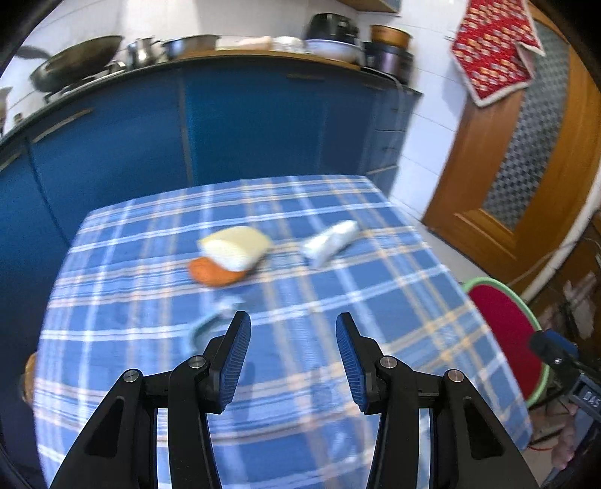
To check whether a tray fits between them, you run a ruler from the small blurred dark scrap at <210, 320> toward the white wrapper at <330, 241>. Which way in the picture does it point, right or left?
right
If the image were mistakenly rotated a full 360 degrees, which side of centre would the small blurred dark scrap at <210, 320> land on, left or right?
left
